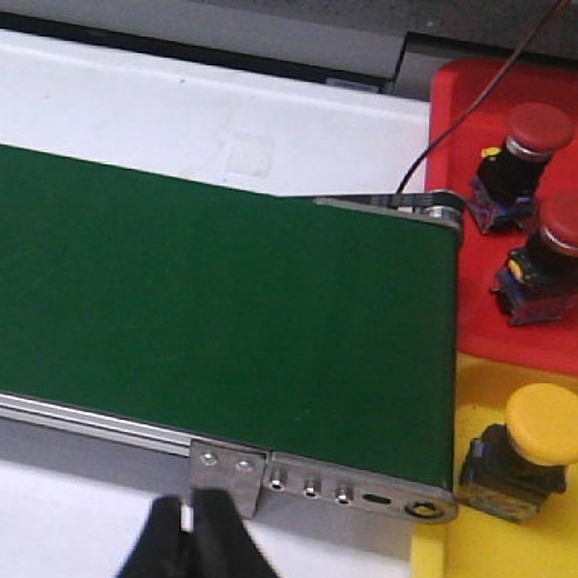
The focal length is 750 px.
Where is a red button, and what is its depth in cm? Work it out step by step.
Position in the image: (540, 128)
Opposite edges: (510, 112), (569, 142)
Span in pixels = sqrt((569 - 510)^2 + (142 - 112)^2) = 66 px
Physical span ≈ 3.6 cm
Depth = focal length * physical span / span in pixels = 750 * 3.6 / 66 = 40.9 cm
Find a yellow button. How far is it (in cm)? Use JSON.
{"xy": [549, 422], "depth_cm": 31.7}
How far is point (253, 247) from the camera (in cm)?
37.7
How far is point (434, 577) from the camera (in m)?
0.34
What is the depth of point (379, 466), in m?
0.31
